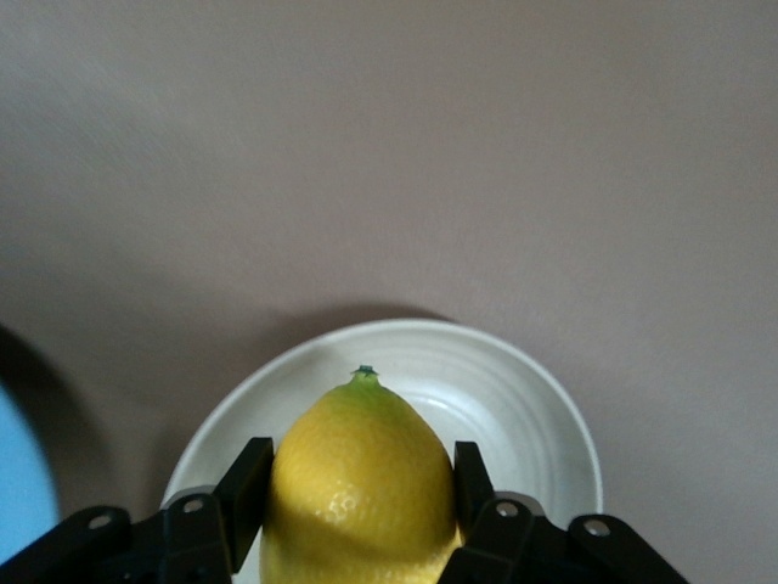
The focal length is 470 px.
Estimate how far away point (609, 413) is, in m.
0.243
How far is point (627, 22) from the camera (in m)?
0.220
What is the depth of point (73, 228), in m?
0.182
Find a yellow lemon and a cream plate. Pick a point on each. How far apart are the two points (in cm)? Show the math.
Yellow lemon: pixel (359, 487), depth ≈ 12.4 cm
Cream plate: pixel (523, 402), depth ≈ 21.5 cm
Offset in the image plane ≈ 6.8 cm
Depth offset = 21.5 - 12.4 = 9.1 cm
Distance = sqrt(offset in the image plane^2 + depth offset^2) = sqrt(6.8^2 + 9.1^2) = 11.4 cm
